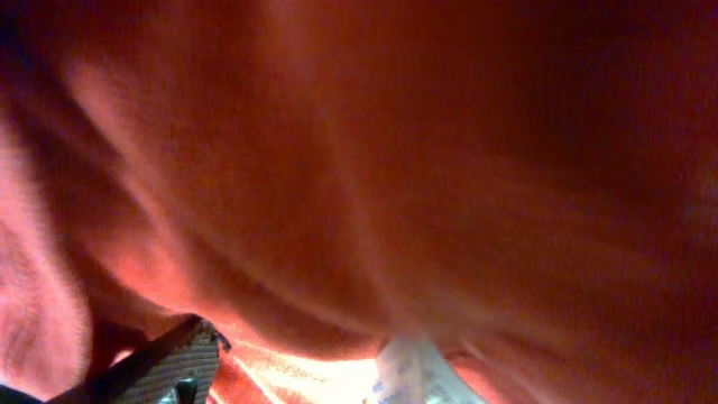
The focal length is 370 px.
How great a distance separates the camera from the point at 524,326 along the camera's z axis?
0.078 metres

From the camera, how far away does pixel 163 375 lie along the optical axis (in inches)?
2.70

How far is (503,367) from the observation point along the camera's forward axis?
88mm

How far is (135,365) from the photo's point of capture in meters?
0.065

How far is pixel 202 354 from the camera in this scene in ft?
0.281

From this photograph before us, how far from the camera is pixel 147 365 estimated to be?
2.59 inches
